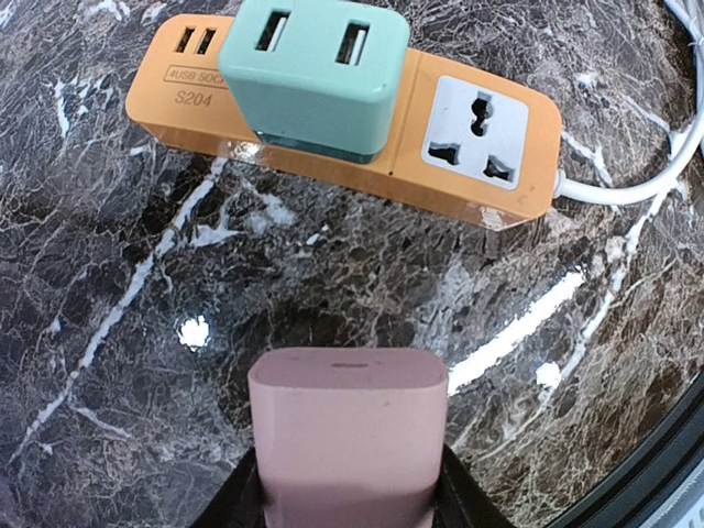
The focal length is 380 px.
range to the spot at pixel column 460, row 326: 14.2 cm
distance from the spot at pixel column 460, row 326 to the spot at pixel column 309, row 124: 9.6 cm
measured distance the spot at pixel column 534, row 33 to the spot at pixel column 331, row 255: 14.9 cm
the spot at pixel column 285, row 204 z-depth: 14.5 cm
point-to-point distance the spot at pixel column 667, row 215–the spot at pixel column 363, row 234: 15.7 cm
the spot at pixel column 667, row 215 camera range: 14.1 cm
